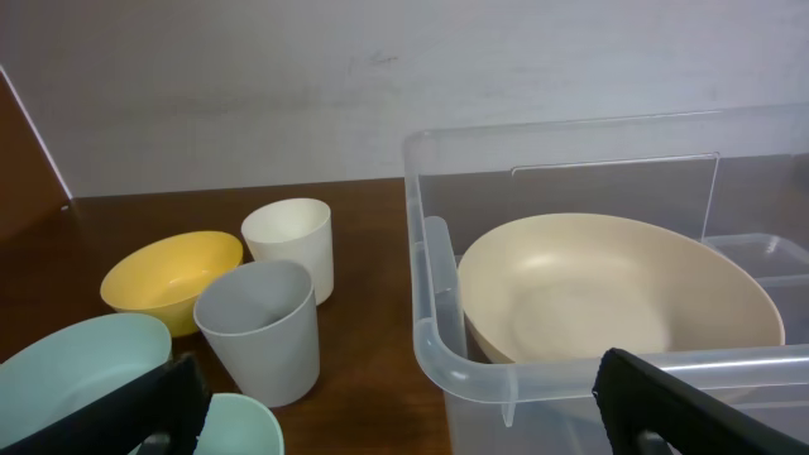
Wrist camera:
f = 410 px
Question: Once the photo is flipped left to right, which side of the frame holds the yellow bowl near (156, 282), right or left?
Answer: right

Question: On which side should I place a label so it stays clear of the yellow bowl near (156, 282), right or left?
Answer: right

